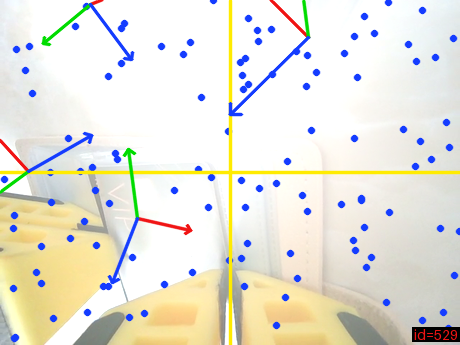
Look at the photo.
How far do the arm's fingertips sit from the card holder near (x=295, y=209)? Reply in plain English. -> Approximately 3.6 centimetres.
